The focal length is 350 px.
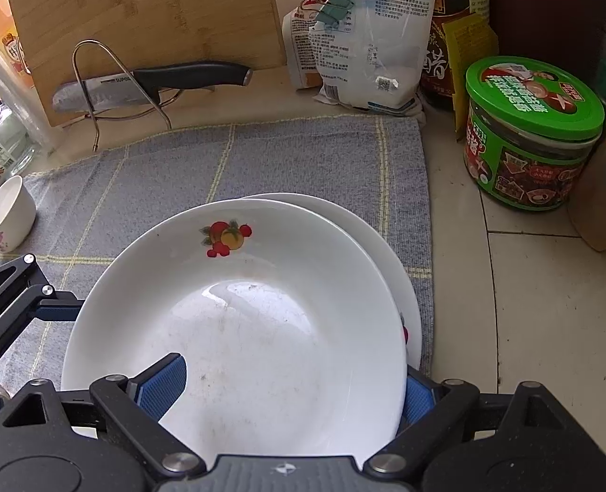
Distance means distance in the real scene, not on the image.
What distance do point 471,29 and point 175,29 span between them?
0.883 feet

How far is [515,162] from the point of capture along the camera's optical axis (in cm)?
19.2

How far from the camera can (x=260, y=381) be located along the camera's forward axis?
0.489 feet

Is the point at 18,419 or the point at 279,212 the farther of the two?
the point at 279,212

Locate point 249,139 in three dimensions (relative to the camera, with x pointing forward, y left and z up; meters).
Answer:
(0.325, 0.050, 0.103)

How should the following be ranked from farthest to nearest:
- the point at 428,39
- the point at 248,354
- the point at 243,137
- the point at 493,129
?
1. the point at 243,137
2. the point at 428,39
3. the point at 493,129
4. the point at 248,354

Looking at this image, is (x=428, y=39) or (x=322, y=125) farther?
(x=322, y=125)

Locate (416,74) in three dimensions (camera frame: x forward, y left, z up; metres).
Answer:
(0.255, -0.093, 0.142)

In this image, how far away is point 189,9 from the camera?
273 mm

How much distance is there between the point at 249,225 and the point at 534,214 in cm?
20.4

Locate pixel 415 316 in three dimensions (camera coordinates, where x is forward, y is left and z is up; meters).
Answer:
(0.156, -0.052, -0.032)

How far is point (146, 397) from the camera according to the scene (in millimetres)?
93

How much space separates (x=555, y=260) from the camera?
198 millimetres

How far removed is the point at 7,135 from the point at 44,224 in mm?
262

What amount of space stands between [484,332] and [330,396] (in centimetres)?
11.1

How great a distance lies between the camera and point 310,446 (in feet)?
0.406

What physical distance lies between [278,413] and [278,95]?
327mm

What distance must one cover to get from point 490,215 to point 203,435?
22.8cm

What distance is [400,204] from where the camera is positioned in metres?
0.243

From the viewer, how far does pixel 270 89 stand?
371 millimetres

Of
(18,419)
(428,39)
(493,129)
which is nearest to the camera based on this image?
(18,419)

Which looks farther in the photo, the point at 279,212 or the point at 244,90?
the point at 244,90

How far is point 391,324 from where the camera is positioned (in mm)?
123
